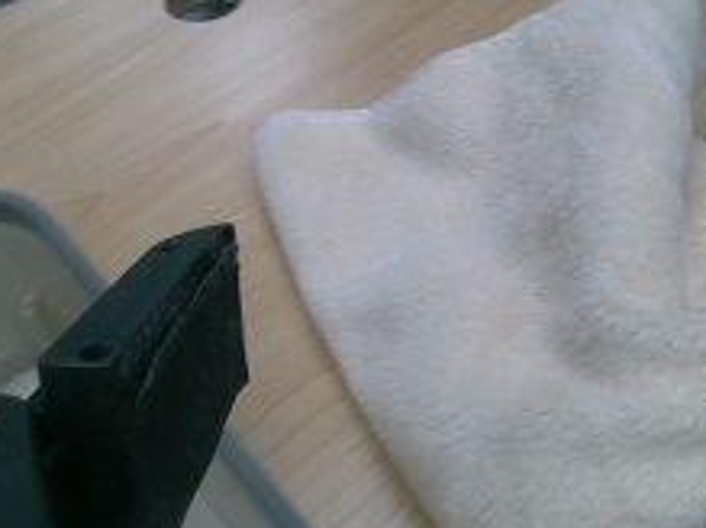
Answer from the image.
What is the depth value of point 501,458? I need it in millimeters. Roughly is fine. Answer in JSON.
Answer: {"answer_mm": 226}
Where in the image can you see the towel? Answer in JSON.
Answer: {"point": [530, 278]}
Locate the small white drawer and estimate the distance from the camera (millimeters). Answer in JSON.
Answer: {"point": null, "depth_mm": null}
